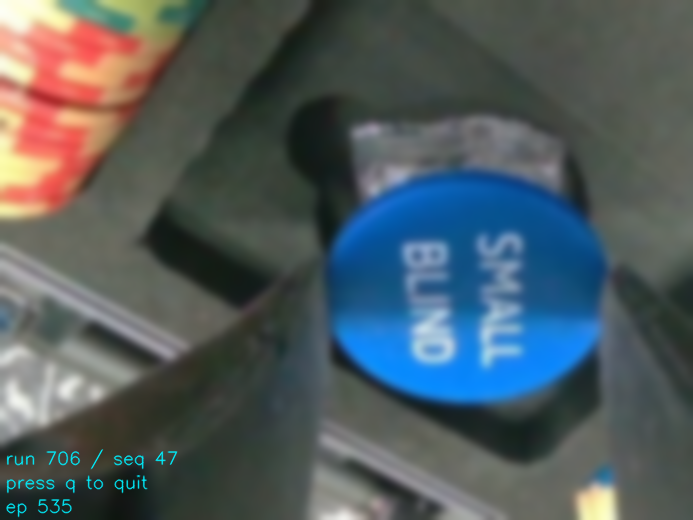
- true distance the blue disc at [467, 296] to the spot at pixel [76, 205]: 3 in
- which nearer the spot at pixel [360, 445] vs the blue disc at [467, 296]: the blue disc at [467, 296]
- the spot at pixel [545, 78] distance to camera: 5 in
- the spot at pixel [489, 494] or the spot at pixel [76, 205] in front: the spot at pixel [76, 205]
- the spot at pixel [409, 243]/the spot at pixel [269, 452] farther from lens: the spot at pixel [409, 243]
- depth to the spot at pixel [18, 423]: 10 in
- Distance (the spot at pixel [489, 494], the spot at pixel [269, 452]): 4 in
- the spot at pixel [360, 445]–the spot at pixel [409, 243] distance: 2 in
